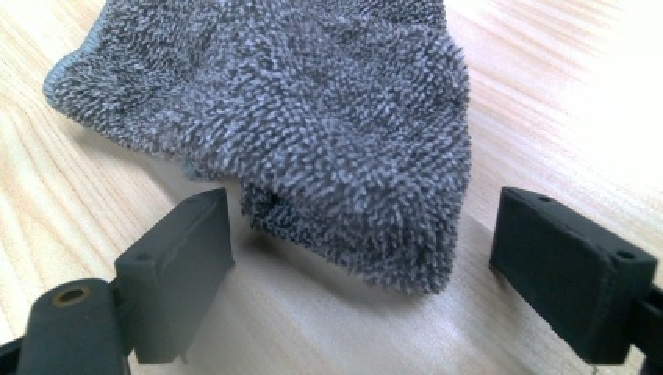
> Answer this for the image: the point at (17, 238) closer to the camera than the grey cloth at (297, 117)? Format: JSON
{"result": false}
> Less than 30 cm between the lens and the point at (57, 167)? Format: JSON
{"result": true}
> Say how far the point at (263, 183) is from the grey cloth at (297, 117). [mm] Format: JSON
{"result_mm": 16}
